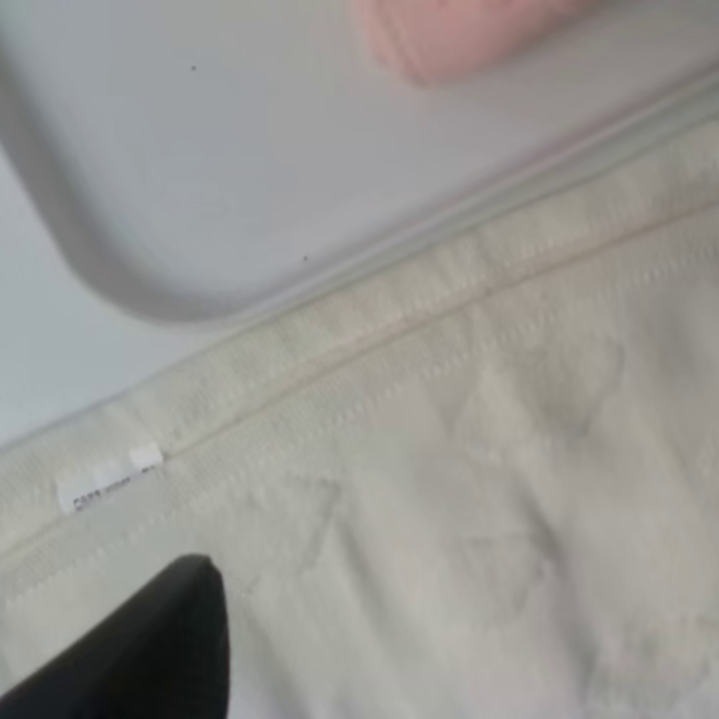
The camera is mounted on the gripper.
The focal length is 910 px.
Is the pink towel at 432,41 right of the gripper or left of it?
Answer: left
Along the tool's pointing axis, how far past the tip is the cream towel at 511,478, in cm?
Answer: about 11.9 cm
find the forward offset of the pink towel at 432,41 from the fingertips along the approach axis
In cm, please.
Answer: about 15.5 cm
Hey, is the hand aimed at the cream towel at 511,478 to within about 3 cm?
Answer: no
